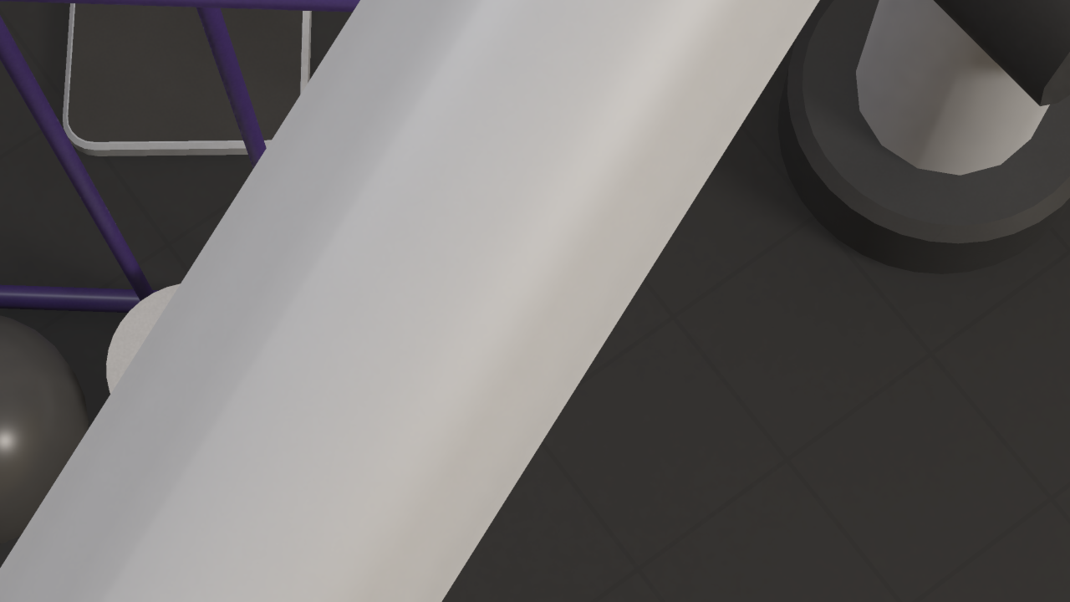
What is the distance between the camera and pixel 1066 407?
62.9cm

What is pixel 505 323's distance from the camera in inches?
10.99

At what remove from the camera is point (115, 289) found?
635 mm

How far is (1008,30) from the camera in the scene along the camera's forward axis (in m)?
0.494

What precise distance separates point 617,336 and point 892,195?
0.301 ft

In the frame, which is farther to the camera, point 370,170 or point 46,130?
point 46,130

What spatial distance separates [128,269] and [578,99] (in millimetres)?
347

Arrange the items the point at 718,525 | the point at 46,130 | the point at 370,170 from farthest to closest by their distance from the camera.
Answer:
the point at 718,525 → the point at 46,130 → the point at 370,170

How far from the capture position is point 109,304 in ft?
2.078

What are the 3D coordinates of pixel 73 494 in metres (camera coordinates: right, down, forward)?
(-0.062, 0.026, 0.287)

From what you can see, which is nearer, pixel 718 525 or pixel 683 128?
pixel 683 128

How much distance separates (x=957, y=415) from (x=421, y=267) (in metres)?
0.382

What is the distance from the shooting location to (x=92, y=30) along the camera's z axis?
26.02 inches

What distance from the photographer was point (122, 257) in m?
0.592

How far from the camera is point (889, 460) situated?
2.049 ft

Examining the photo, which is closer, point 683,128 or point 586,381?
point 683,128

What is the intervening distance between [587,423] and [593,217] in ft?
1.149

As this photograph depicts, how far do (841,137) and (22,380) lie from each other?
24.2cm

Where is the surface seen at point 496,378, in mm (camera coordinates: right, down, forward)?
(-5, 10, 282)

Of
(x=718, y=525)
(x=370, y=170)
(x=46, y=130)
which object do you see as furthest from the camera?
(x=718, y=525)

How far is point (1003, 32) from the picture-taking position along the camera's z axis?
1.625 ft

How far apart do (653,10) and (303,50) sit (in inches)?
15.45

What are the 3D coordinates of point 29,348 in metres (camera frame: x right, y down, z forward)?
(-0.138, 0.013, 0.582)
